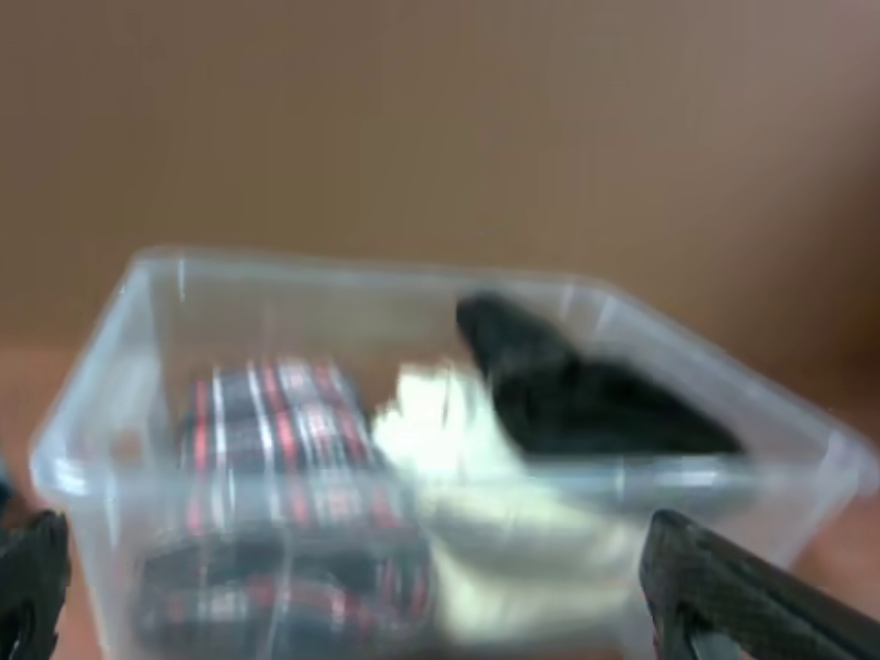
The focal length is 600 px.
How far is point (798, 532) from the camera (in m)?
0.296
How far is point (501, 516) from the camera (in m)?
0.255
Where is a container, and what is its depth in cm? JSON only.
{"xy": [209, 310], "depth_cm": 46.1}
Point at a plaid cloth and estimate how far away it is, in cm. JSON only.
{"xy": [292, 576], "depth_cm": 24.9}
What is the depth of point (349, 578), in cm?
25.6
